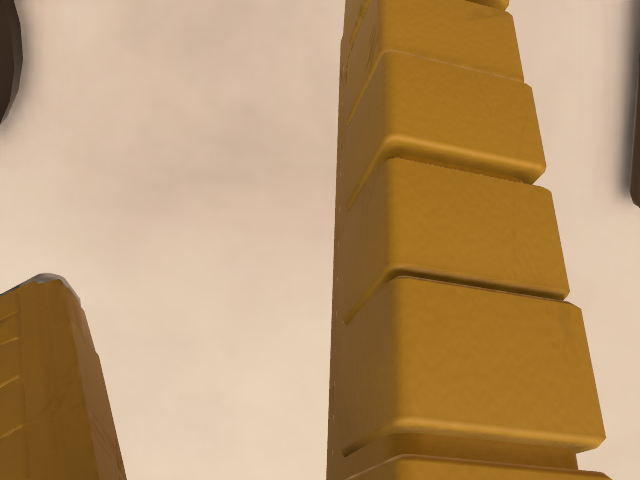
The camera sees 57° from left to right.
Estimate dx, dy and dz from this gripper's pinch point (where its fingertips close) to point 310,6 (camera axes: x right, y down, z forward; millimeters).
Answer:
(1, -69, 42)

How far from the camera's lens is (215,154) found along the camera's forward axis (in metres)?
0.213

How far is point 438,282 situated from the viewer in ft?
0.154

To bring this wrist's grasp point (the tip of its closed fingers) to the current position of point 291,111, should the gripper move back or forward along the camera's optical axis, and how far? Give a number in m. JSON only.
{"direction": "forward", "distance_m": 0.063}

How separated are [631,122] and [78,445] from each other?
208 millimetres

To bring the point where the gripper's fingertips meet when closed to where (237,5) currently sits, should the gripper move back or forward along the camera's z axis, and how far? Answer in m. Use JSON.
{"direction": "forward", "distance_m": 0.040}

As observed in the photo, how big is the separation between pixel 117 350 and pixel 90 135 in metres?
0.111

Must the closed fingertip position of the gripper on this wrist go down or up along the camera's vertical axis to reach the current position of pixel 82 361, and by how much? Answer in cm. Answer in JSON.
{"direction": "down", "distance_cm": 2.8}

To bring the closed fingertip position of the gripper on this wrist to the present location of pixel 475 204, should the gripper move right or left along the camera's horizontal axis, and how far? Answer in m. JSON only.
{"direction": "right", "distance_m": 0.018}

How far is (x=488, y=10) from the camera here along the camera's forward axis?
0.226 feet

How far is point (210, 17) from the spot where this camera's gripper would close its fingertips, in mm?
83

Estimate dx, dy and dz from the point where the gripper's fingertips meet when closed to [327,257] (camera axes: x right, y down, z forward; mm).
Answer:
(8, 11, 105)

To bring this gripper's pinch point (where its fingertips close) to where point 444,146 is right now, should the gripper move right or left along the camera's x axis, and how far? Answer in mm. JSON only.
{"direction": "right", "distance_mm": 16}

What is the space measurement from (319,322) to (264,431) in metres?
0.088

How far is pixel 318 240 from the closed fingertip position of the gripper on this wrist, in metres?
0.099

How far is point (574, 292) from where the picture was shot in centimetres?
26.8

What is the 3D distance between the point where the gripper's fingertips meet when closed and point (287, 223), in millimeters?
93

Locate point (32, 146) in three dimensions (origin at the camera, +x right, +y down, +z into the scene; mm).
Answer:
(-100, -33, 206)

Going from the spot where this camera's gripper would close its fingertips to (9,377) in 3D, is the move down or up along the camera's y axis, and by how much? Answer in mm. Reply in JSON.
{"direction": "down", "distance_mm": 30}

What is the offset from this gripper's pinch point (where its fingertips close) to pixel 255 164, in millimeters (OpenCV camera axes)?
(-19, -24, 75)
